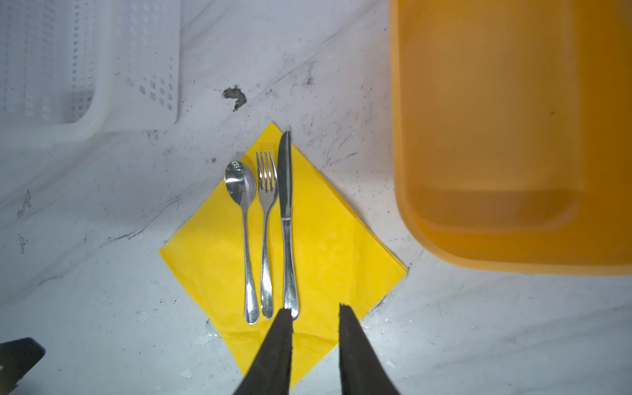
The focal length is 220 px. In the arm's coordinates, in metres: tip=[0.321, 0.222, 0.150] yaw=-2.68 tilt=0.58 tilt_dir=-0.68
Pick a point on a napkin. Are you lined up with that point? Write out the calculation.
Napkin: pixel (347, 269)
Spot straight below the gripper: (344, 253)
Offset right in the image ≈ 0.003 m
Offset up in the image ≈ -0.014 m
Image right, in the arm's axes = (cos(yaw), sin(yaw)) = (cos(-2.68), sin(-2.68)) = (-0.895, -0.445)
Image up, in the arm's axes = (-sin(yaw), cos(yaw)) = (0.445, -0.895)
Move = offset right × image right + offset up × image up = 0.003 × (-0.895, -0.445) + (-0.014) × (0.445, -0.895) = (-0.009, 0.011) m
Goal = tip + move = (0.321, 0.222) + (-0.009, 0.011) = (0.312, 0.233) m
Length of the move = √((-0.009)² + 0.011²) = 0.014 m
Lined up (within 0.02 m)? 0.014 < 0.02, so yes
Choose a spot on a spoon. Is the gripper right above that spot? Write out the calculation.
Spoon: pixel (238, 176)
Spot straight below the gripper: (344, 253)
Offset right in the image ≈ -0.109 m
Offset up in the image ≈ 0.073 m
Image right, in the arm's axes = (cos(yaw), sin(yaw)) = (cos(-2.68), sin(-2.68)) = (-0.895, -0.445)
Image up, in the arm's axes = (-sin(yaw), cos(yaw)) = (0.445, -0.895)
Move = offset right × image right + offset up × image up = -0.109 × (-0.895, -0.445) + 0.073 × (0.445, -0.895) = (0.130, -0.017) m
Goal = tip + move = (0.321, 0.222) + (0.130, -0.017) = (0.451, 0.205) m
Length of the move = √(0.130² + (-0.017)²) = 0.131 m
Lined up (within 0.02 m)? 0.131 ≥ 0.02, so no
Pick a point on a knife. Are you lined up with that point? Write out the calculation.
Knife: pixel (290, 294)
Spot straight below the gripper: (344, 253)
Offset right in the image ≈ -0.055 m
Offset up in the image ≈ -0.042 m
Image right, in the arm's axes = (cos(yaw), sin(yaw)) = (cos(-2.68), sin(-2.68)) = (-0.895, -0.445)
Image up, in the arm's axes = (-sin(yaw), cos(yaw)) = (0.445, -0.895)
Move = offset right × image right + offset up × image up = -0.055 × (-0.895, -0.445) + (-0.042) × (0.445, -0.895) = (0.031, 0.062) m
Goal = tip + move = (0.321, 0.222) + (0.031, 0.062) = (0.352, 0.284) m
Length of the move = √(0.031² + 0.062²) = 0.069 m
Lined up (within 0.02 m)? 0.069 ≥ 0.02, so no
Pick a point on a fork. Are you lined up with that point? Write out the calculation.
Fork: pixel (266, 174)
Spot straight below the gripper: (344, 253)
Offset right in the image ≈ -0.082 m
Offset up in the image ≈ 0.075 m
Image right, in the arm's axes = (cos(yaw), sin(yaw)) = (cos(-2.68), sin(-2.68)) = (-0.895, -0.445)
Image up, in the arm's axes = (-sin(yaw), cos(yaw)) = (0.445, -0.895)
Move = offset right × image right + offset up × image up = -0.082 × (-0.895, -0.445) + 0.075 × (0.445, -0.895) = (0.107, -0.031) m
Goal = tip + move = (0.321, 0.222) + (0.107, -0.031) = (0.428, 0.191) m
Length of the move = √(0.107² + (-0.031)²) = 0.111 m
Lined up (within 0.02 m)? 0.111 ≥ 0.02, so no
